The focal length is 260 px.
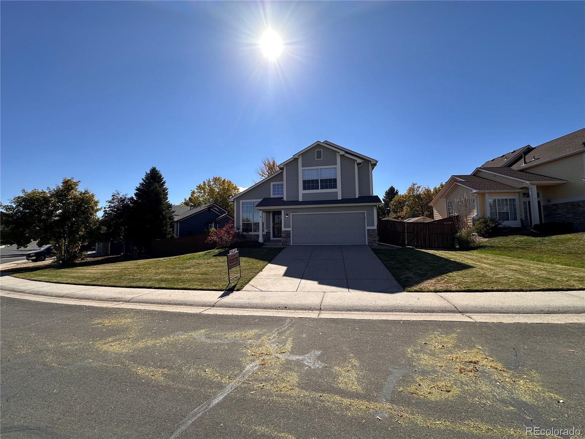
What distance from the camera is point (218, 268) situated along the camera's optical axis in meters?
11.7

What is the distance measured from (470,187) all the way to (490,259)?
448 inches

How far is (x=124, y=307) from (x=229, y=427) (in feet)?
20.4

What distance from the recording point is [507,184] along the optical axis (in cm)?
2192

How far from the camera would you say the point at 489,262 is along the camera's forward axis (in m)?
11.0

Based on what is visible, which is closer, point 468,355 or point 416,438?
point 416,438

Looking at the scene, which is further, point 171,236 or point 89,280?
point 171,236

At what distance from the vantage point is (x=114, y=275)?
11703mm

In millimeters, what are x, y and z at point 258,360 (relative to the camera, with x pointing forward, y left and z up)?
(3938, 521, -2155)

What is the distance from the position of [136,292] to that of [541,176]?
30208 millimetres

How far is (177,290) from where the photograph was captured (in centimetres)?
875

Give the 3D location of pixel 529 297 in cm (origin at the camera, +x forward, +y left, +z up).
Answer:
(666, -611, -201)

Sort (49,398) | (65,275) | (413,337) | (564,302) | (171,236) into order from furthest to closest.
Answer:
(171,236), (65,275), (564,302), (413,337), (49,398)

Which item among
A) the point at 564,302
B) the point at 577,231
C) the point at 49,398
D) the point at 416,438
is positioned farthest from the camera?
the point at 577,231

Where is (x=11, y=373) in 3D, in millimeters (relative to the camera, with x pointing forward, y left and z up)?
(3875, 4223, -2313)

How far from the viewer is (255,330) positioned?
521 centimetres

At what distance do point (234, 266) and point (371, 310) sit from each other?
202 inches

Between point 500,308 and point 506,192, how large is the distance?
1930 cm

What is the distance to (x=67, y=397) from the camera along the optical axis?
10.6 feet

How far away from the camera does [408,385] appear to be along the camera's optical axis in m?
3.20

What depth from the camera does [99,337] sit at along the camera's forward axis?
5.11m

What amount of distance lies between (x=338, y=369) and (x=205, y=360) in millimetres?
2022

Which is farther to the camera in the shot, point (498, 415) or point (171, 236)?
point (171, 236)
